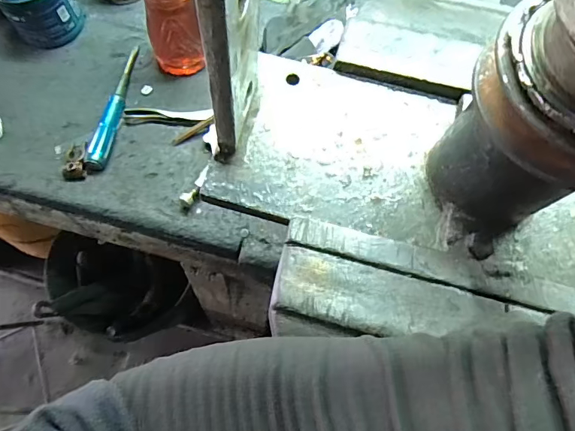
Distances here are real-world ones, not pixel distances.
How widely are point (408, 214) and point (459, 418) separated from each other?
13.0cm

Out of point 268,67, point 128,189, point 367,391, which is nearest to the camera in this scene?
point 367,391

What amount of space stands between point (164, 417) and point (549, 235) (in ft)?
0.725

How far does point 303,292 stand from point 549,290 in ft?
0.398

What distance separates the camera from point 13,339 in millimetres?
1293

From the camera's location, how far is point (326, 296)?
8.72 inches

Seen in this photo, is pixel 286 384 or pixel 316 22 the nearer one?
pixel 286 384

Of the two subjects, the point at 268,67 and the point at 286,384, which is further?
the point at 268,67

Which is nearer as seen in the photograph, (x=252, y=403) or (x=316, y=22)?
(x=252, y=403)

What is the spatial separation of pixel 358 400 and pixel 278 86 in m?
0.189

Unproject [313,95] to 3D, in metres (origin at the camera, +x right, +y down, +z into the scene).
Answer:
(0.016, -0.076, 0.271)

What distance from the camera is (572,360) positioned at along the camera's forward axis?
0.431 feet

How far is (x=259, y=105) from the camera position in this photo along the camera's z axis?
0.871 feet

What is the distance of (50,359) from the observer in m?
1.267

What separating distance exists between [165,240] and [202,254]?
5.0 cm

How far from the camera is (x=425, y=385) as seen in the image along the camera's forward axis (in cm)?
14.9

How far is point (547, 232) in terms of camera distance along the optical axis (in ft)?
0.828

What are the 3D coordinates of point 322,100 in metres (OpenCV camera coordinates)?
(0.022, -0.072, 0.270)

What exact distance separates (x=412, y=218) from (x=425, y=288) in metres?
0.044

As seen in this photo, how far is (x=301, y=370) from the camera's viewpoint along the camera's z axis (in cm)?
17.1

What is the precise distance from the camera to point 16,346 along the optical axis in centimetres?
130.7

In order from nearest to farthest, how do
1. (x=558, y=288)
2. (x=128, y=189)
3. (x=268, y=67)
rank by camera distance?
(x=558, y=288), (x=268, y=67), (x=128, y=189)

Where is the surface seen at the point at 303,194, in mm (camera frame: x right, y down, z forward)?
(9, -12, 251)
